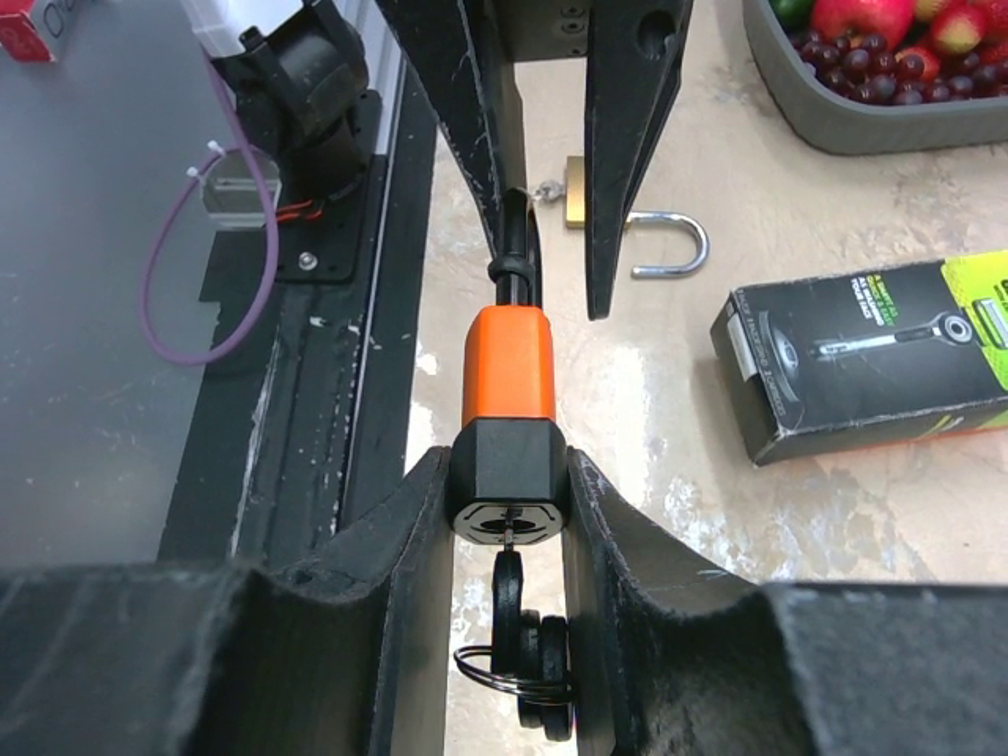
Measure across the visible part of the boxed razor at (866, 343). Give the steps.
Actual size ≈ 10.4 cm
Opposite edges: (856, 273), (880, 443)
Size in pixels = sqrt((880 - 856)^2 + (443 - 273)^2) = 172 px
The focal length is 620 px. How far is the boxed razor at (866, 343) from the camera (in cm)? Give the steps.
Depth = focal length * actual size / size in pixels = 620 * 10.4 / 172 = 37.5 cm
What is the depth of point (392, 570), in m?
0.076
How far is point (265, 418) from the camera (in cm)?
42.7
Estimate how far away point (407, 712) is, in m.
0.071
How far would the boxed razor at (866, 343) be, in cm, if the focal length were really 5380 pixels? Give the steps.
Depth = focal length * actual size / size in pixels = 5380 * 10.4 / 172 = 325.3 cm
